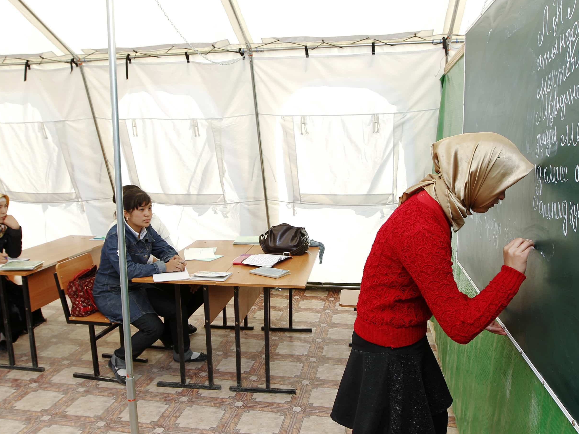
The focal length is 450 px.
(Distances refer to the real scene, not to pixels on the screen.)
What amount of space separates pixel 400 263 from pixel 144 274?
2.15 meters

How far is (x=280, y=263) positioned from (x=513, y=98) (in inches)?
82.4

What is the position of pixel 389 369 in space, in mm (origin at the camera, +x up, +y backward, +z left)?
(-469, -1398, -309)

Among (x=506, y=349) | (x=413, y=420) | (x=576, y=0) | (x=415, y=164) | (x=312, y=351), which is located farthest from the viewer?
(x=415, y=164)

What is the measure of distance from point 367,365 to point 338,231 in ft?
10.6

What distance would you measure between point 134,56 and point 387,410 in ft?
13.6

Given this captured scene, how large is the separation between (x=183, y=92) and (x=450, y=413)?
362 centimetres

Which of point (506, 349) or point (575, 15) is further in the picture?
point (506, 349)

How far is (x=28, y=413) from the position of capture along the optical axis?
2.89m

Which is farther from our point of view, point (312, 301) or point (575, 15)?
point (312, 301)

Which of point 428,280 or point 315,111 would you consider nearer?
point 428,280

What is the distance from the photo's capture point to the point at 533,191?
4.28ft

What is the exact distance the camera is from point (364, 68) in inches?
162

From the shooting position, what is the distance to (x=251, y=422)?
2.75 metres

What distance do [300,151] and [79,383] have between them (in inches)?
106

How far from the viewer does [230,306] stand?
176 inches

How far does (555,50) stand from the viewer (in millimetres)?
1145

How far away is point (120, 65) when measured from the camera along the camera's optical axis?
453 centimetres

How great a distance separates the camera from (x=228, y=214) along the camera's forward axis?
477 centimetres

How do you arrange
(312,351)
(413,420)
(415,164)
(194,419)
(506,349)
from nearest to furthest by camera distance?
(413,420), (506,349), (194,419), (312,351), (415,164)

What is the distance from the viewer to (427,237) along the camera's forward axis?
1.21 meters

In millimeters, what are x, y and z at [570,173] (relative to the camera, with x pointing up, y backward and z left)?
(106, -1072, -674)

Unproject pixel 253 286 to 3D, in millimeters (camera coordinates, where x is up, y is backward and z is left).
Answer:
(-427, -2795, 218)
